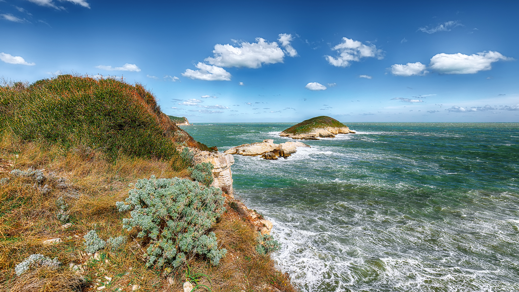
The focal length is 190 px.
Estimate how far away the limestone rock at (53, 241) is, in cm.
338.1
